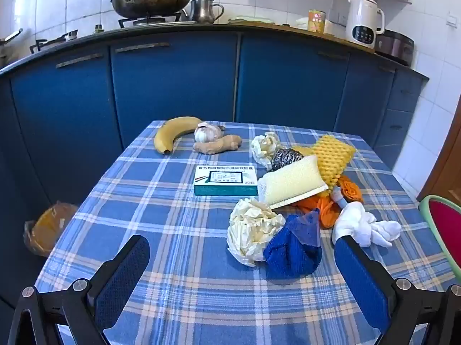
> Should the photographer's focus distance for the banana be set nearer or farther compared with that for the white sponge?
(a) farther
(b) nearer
a
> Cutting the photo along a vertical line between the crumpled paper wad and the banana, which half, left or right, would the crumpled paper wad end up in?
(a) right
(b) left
a
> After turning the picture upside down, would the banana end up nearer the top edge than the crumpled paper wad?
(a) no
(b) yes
a
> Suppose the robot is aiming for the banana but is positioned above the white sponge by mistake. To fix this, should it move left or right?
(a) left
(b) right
a
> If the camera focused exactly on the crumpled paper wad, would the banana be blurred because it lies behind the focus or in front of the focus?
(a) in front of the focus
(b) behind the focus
b
